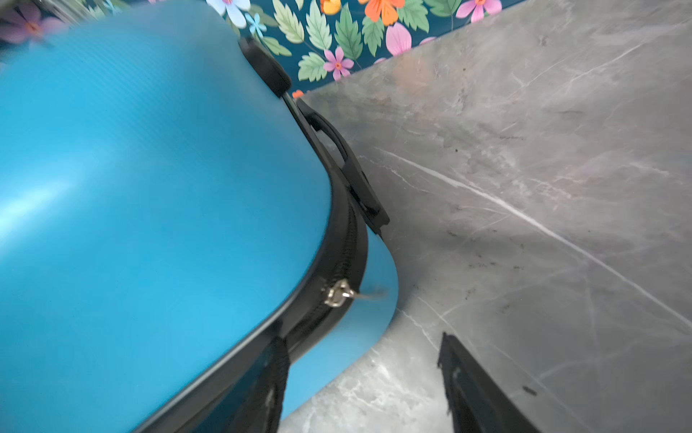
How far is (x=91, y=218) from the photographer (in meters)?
0.061

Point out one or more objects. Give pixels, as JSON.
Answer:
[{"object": "handle", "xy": [328, 138]}]

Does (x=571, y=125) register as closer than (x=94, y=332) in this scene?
No

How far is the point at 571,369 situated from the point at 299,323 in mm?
149

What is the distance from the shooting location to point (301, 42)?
0.446 m

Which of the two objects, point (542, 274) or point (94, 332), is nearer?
point (94, 332)

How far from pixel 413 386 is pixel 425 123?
235mm

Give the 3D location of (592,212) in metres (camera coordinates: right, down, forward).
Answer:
(0.152, 0.003, 0.160)

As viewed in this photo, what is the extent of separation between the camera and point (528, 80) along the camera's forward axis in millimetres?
234

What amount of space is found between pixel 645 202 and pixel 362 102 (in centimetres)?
31.4

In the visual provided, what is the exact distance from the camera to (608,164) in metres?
0.168

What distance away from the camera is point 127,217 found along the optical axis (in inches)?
2.52

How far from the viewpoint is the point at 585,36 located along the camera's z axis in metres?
0.224

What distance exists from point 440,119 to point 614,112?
0.136m

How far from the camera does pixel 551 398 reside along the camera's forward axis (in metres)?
0.131

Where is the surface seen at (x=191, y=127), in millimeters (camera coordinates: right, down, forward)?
(-48, -21, 68)

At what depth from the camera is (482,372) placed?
0.073 metres

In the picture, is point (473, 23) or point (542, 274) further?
point (473, 23)
